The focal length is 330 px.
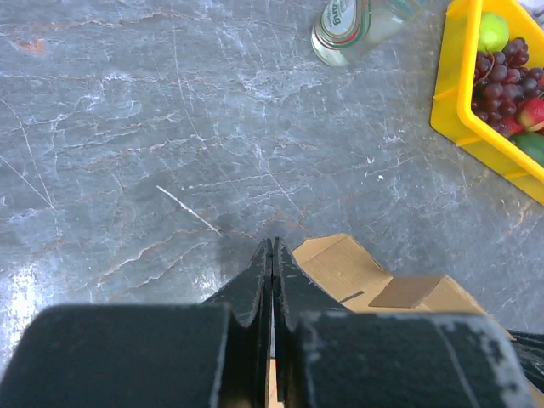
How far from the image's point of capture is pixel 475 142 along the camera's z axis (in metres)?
0.45

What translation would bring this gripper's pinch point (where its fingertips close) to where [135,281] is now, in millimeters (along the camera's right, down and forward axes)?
(-108, 40, 109)

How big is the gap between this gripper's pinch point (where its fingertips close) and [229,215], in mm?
158

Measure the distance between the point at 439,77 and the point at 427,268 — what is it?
0.876 ft

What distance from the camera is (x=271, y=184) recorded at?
32.6 cm

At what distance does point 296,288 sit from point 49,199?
0.740ft

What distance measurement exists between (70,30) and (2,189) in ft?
0.43

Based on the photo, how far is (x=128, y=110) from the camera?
27.0 centimetres

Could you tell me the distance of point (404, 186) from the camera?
0.42 meters

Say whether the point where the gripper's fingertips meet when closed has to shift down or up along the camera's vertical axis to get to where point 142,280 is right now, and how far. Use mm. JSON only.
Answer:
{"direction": "down", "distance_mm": 40}

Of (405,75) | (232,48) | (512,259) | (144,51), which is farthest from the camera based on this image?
(512,259)

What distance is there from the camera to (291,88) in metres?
0.35

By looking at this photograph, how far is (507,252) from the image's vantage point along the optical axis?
0.51m

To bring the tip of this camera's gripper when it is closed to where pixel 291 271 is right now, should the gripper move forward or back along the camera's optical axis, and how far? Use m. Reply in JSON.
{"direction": "back", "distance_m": 0.045}

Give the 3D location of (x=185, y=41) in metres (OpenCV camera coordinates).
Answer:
(-0.083, -0.148, 0.300)

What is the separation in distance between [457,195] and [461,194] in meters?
0.01

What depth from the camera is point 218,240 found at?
29.4 centimetres

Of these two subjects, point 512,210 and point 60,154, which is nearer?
point 60,154

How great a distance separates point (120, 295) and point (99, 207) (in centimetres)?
6.8

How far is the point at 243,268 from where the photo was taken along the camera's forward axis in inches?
11.89

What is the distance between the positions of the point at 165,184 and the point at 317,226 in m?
0.16

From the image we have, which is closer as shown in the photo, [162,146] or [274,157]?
[162,146]

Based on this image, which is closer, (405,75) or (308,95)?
(308,95)

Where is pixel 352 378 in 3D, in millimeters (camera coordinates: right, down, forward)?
(7, 15, 29)

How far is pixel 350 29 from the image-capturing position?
0.32 metres

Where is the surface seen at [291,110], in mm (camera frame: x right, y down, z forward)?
(15, -99, 348)

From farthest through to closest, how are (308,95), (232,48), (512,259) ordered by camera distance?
(512,259)
(308,95)
(232,48)
